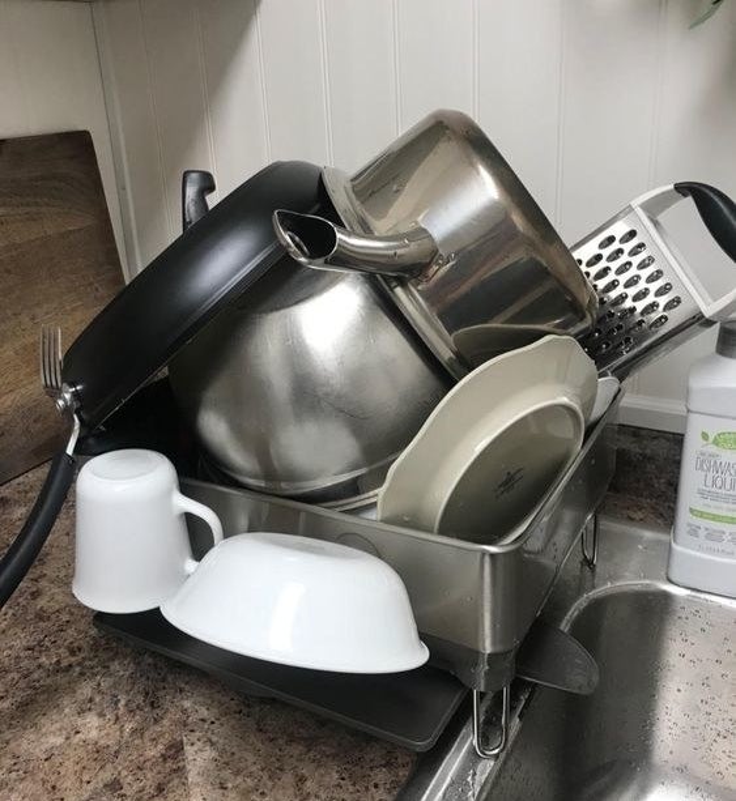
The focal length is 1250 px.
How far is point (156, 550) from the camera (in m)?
0.793
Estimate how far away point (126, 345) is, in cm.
73.9
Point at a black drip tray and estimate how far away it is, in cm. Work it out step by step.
Pixel: (311, 690)
Endpoints: (97, 625), (447, 719)
Size in the image = √((447 − 97)² + (719 − 625)²) = 362 px
Physical size ≈ 22.1 cm
Distance = focal length × physical size ÷ size in the image = 1250 × 22.1 ÷ 362 = 76.3 cm
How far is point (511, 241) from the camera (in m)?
0.764
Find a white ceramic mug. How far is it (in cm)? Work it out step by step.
Pixel: (132, 532)
Endpoints: (126, 612), (140, 450)
Size in the image = √((140 − 126)² + (612 − 450)²) = 163 px
Physical size ≈ 10.3 cm
Distance = focal length × physical size ÷ size in the image = 1250 × 10.3 ÷ 163 = 79.0 cm
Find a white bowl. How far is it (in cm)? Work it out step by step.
Pixel: (300, 606)
Endpoints: (182, 586), (415, 627)
Size in the image = √((415 − 182)² + (627 − 586)²) = 237 px
Physical size ≈ 13.2 cm
Distance = focal length × physical size ÷ size in the image = 1250 × 13.2 ÷ 237 = 69.6 cm
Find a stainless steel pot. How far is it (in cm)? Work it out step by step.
Pixel: (450, 245)
Endpoints: (324, 171), (588, 326)
Size in the image = √((588 − 324)² + (326 − 171)²) = 306 px
Physical size ≈ 18.8 cm
Distance = focal length × physical size ÷ size in the image = 1250 × 18.8 ÷ 306 = 76.8 cm
